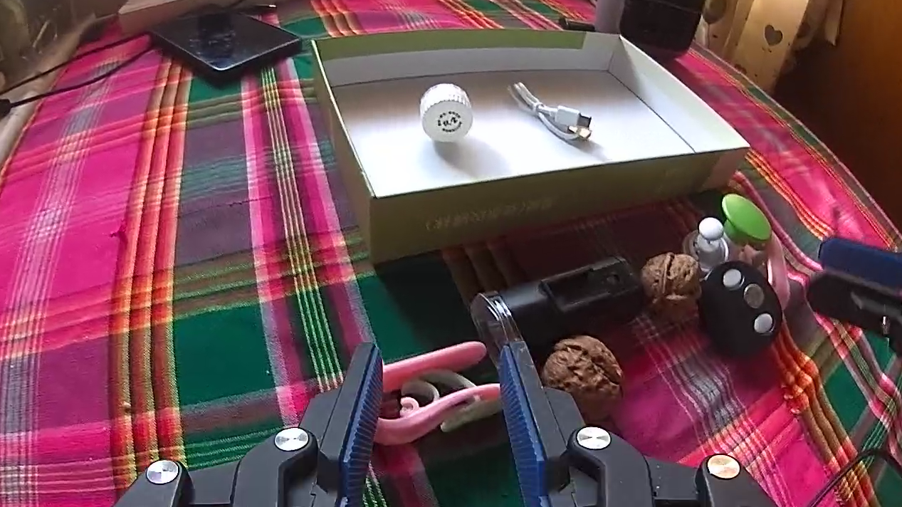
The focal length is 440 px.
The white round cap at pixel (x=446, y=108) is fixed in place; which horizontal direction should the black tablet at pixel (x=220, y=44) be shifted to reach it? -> right
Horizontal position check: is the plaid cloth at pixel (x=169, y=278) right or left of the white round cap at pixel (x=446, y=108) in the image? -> left
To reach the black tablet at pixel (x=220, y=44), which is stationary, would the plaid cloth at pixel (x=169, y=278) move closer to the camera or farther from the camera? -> farther
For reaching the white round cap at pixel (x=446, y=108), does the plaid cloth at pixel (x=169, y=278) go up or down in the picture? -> up
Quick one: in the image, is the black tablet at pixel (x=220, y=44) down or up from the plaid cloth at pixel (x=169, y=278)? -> up
